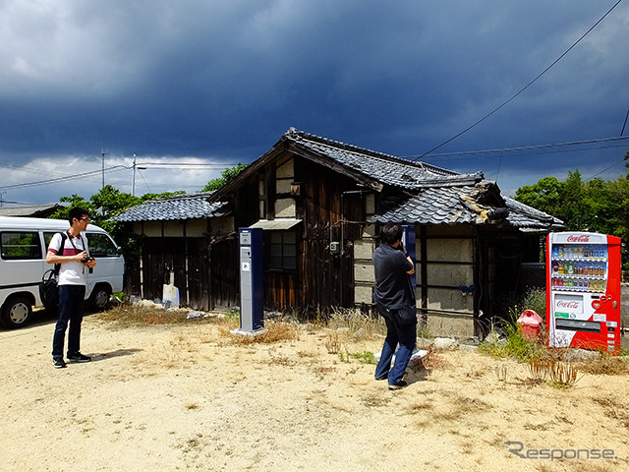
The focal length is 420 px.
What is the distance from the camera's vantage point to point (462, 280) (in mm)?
7355

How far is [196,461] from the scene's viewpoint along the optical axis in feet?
11.4

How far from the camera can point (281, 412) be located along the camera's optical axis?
4.42m

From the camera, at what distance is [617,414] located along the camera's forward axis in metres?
4.21

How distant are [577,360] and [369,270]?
3678 millimetres

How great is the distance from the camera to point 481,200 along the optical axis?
304 inches

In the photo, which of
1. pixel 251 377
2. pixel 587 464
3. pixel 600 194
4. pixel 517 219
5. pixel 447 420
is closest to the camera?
pixel 587 464

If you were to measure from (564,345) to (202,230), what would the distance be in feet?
27.3

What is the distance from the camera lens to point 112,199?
14.4m

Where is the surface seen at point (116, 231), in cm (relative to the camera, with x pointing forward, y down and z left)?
(1255, -13, 590)

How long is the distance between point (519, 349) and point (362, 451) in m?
3.88

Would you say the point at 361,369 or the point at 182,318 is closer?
the point at 361,369

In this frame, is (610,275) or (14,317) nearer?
(610,275)

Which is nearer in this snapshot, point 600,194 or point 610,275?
point 610,275

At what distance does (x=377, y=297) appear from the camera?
199 inches

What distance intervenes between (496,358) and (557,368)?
3.36 feet

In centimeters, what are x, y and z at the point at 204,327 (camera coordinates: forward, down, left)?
(882, 192, 229)

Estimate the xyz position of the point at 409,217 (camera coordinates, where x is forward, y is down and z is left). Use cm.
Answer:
(732, -32, -165)

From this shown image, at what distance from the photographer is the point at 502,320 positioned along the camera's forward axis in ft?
24.1

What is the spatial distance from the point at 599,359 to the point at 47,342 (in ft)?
30.0

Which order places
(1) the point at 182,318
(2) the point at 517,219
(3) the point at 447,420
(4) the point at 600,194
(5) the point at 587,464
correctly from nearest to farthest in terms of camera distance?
(5) the point at 587,464 → (3) the point at 447,420 → (2) the point at 517,219 → (1) the point at 182,318 → (4) the point at 600,194

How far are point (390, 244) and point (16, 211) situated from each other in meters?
30.8

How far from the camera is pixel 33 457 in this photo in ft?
11.9
